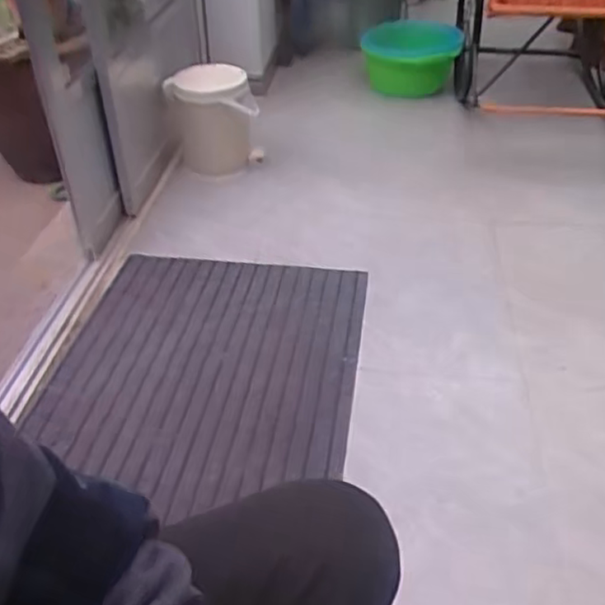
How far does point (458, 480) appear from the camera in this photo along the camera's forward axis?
107.6 centimetres

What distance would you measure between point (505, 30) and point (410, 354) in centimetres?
161.0

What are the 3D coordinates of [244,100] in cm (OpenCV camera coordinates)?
(-16.3, -56.6, 178.9)

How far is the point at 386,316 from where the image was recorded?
1.402 meters

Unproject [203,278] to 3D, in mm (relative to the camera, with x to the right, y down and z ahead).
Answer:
(-227, -56, 1463)

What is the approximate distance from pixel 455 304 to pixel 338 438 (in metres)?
0.479

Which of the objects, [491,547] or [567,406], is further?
[567,406]

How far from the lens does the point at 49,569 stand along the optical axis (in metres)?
0.290

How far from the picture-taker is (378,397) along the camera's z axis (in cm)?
123.0

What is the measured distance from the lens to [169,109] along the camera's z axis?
1810 millimetres

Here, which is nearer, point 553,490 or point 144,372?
point 553,490

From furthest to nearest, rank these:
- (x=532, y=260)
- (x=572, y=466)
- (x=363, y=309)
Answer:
(x=532, y=260) > (x=363, y=309) > (x=572, y=466)

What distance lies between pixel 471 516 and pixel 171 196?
124.3 cm

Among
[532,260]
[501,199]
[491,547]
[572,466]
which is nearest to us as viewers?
[491,547]

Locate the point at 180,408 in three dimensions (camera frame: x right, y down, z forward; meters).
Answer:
(-0.233, 0.201, 1.216)

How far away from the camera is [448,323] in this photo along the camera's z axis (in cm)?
139.9

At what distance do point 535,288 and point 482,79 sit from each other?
1387 mm

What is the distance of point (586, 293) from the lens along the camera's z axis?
4.781 ft

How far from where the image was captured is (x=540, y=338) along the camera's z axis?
1.341 meters

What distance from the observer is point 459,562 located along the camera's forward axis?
96.4 centimetres

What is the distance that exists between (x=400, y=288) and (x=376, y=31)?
3.674 ft

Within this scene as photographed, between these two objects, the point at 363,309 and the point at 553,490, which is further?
the point at 363,309

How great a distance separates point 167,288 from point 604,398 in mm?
932
